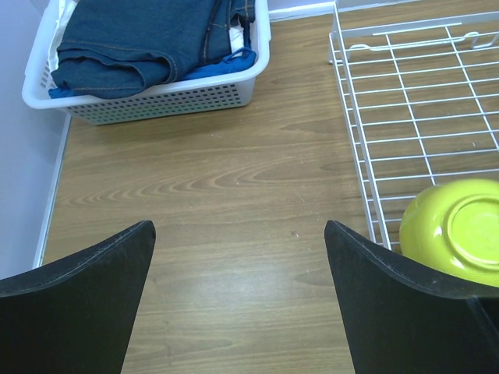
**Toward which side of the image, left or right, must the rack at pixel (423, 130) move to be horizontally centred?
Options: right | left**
left

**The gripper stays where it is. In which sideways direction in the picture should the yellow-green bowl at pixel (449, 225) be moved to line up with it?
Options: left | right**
left

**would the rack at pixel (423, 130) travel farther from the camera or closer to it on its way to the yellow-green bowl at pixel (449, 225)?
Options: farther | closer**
closer

